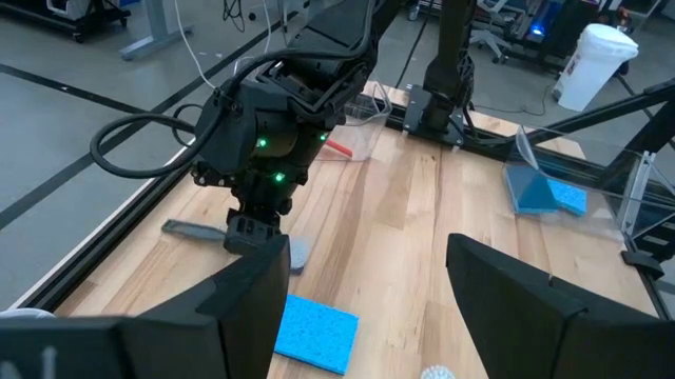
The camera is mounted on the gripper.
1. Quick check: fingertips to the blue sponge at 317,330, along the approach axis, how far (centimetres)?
Roughly 20.0 cm
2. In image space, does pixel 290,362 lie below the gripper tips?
Yes
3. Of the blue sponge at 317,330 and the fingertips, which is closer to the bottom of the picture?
The blue sponge at 317,330
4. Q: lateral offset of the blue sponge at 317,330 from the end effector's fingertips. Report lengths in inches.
1.4 in to the left
